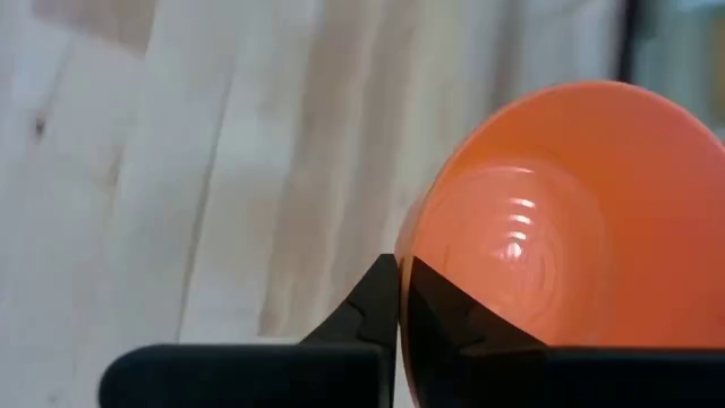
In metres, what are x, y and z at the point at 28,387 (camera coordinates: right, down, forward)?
(-0.150, 0.080, 0.163)

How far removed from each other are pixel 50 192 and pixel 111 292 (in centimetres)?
5.4

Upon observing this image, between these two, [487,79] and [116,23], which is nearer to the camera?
[116,23]

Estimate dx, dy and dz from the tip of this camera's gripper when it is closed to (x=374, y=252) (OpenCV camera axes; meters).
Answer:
(-0.004, 0.013, 0.153)

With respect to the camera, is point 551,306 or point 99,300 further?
point 99,300

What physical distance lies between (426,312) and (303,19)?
0.214 m

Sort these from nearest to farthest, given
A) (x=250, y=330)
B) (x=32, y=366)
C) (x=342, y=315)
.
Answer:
1. (x=342, y=315)
2. (x=32, y=366)
3. (x=250, y=330)

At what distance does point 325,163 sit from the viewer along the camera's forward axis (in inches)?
9.45

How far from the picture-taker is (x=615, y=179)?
0.447ft

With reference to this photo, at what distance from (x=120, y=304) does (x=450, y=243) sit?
16.3 cm

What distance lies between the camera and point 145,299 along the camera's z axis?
18.6cm

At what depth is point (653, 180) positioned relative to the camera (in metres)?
0.132

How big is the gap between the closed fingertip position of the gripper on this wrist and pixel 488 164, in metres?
0.055

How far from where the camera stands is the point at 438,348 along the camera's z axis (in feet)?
0.224

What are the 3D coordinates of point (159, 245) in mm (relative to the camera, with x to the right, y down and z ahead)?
(-107, 20, 189)

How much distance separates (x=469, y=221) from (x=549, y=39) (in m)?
0.333

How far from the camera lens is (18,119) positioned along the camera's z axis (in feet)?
0.523

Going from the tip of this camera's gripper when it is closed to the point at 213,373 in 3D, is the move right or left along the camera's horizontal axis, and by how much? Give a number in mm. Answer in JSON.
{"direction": "left", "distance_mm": 25}

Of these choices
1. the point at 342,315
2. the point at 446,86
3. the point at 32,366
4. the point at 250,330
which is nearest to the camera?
the point at 342,315

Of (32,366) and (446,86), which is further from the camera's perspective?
(446,86)

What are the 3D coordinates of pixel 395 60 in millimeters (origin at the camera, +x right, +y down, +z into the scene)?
(23, -108, 269)

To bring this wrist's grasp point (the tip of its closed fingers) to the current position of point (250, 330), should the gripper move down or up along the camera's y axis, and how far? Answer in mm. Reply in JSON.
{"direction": "down", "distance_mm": 54}

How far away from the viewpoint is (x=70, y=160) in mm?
169

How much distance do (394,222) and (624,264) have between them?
5.95 inches

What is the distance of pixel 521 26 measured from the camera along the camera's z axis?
0.348 metres

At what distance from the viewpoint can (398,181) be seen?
0.272 meters

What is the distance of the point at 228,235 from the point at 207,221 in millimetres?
13
